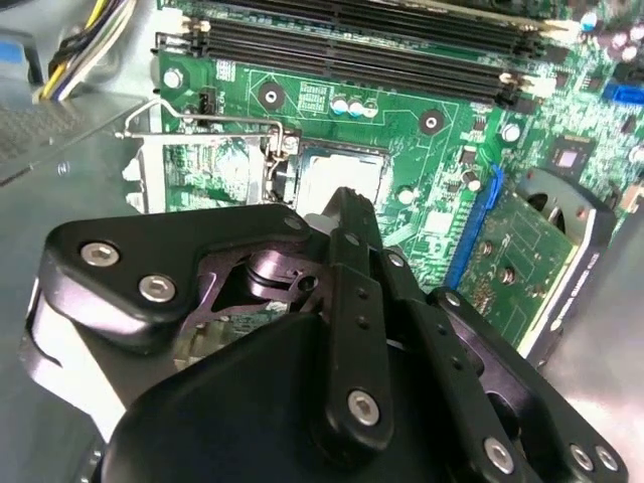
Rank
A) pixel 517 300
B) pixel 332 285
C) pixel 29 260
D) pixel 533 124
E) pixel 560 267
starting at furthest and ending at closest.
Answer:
pixel 533 124 > pixel 517 300 > pixel 560 267 > pixel 29 260 > pixel 332 285

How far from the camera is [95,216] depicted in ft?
0.50

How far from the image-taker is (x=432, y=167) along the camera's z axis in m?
0.20

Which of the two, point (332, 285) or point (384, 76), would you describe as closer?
point (332, 285)

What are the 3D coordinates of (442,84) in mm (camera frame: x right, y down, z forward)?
(53, -68, 174)

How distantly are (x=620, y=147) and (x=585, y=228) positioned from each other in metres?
0.09

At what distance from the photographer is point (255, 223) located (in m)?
0.10

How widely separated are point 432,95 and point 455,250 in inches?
3.42

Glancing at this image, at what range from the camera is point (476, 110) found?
184mm

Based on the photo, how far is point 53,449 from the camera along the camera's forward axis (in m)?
0.14

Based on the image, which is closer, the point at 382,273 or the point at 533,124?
the point at 382,273

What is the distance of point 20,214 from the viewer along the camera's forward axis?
109 mm

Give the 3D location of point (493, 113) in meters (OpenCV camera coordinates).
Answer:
(0.080, -0.059, 0.185)

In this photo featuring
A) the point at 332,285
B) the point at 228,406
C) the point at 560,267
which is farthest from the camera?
the point at 560,267

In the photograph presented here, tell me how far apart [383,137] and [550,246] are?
3.42 inches

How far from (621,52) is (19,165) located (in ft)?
0.74

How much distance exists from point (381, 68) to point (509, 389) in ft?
0.44

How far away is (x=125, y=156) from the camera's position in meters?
0.17

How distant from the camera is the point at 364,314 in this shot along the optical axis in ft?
0.28

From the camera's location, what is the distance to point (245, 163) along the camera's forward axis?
0.20 meters

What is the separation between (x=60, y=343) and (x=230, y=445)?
3.9cm

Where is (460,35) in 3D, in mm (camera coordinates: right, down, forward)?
(58, -85, 164)

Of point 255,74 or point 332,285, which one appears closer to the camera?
point 332,285
